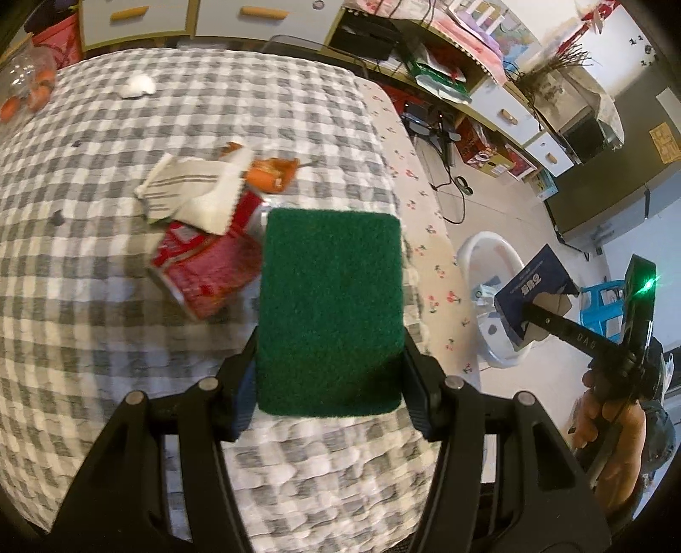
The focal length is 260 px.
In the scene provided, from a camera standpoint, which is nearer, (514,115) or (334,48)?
(334,48)

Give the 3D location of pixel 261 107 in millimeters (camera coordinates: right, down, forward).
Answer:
(-72, -169, 233)

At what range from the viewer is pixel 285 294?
0.315 feet

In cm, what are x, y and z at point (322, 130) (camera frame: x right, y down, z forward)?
(-0.7, -14.5, 25.1)

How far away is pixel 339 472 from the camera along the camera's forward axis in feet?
0.475

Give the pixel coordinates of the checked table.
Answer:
(85, 340)

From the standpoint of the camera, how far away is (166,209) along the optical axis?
13.7cm

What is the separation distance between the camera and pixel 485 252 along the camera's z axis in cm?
35.0

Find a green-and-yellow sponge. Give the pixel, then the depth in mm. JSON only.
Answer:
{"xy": [331, 311], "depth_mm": 96}

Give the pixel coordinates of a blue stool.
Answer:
(605,298)

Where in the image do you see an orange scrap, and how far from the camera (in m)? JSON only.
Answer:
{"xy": [273, 172], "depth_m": 0.193}

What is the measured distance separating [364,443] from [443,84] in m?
0.944

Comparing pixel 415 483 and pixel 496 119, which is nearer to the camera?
pixel 415 483

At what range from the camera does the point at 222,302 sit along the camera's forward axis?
13.4 centimetres

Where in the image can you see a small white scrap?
(138, 85)

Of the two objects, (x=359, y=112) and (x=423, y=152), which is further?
(x=423, y=152)

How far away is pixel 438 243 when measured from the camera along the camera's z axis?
10.30 inches

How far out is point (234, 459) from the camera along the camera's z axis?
12.7 centimetres

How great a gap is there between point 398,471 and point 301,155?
0.949 ft

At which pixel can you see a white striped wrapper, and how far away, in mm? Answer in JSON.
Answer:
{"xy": [192, 192], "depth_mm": 137}

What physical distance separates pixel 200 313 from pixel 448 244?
0.250 meters

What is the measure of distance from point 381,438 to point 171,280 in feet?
0.583

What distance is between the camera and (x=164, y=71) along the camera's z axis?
0.205 metres
